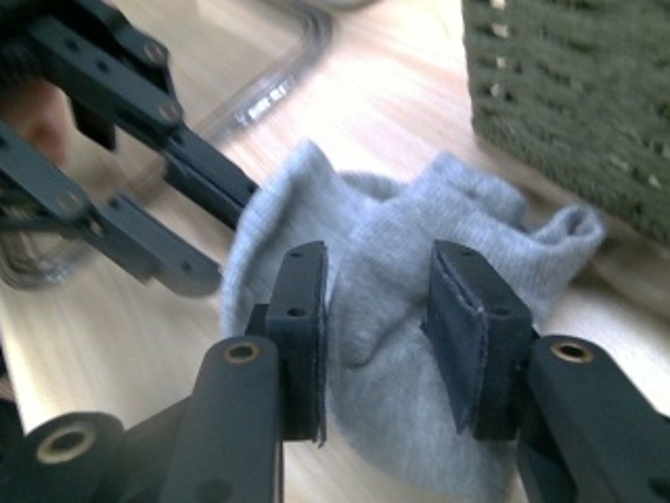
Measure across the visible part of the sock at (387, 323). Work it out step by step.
True size ≈ 7.9 cm
Edges: (345, 437), (450, 156)
Size in pixels = √((450 - 345)² + (437 - 156)²) = 300 px
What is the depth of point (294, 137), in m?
0.20
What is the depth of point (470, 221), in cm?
11.1
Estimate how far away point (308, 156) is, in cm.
12.2
